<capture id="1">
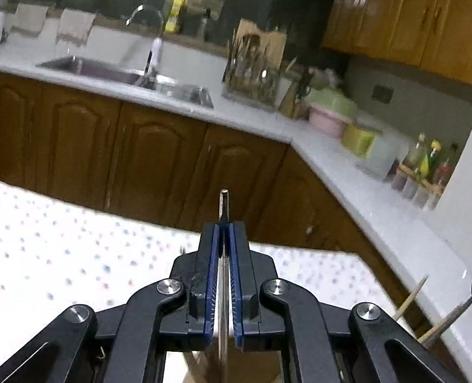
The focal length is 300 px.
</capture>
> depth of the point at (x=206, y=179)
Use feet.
4.2
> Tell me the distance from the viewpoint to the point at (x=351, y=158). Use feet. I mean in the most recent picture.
4.1
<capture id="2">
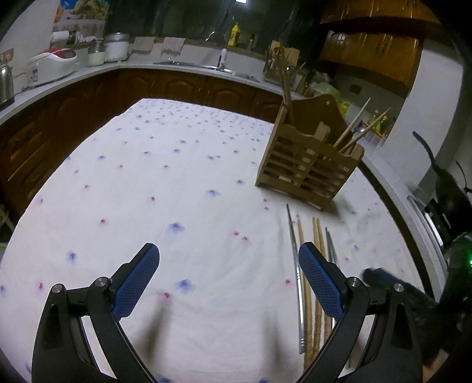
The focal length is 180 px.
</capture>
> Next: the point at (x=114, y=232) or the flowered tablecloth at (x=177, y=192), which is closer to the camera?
point at (x=114, y=232)
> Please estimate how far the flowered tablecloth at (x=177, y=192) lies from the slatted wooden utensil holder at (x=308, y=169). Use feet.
0.7
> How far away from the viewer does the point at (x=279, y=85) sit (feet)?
4.6
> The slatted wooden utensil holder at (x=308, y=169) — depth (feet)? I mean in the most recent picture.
0.9
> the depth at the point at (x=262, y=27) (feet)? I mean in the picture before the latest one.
5.3
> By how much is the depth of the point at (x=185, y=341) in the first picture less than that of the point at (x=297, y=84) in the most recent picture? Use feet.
4.3
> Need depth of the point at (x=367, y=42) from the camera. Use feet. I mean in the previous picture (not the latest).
3.9
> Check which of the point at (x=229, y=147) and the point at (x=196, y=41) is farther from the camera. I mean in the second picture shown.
point at (x=196, y=41)
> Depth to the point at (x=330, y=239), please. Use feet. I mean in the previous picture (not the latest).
2.8
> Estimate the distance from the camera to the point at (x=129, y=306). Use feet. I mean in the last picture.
0.2
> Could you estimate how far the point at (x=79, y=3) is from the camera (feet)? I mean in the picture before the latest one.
4.4
